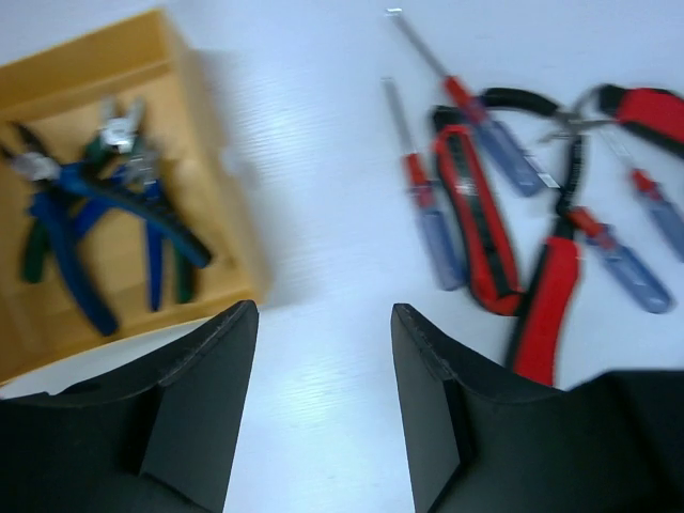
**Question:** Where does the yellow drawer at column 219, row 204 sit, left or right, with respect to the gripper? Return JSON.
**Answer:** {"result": "left"}

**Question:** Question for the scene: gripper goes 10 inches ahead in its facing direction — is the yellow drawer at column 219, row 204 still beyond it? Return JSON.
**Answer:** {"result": false}

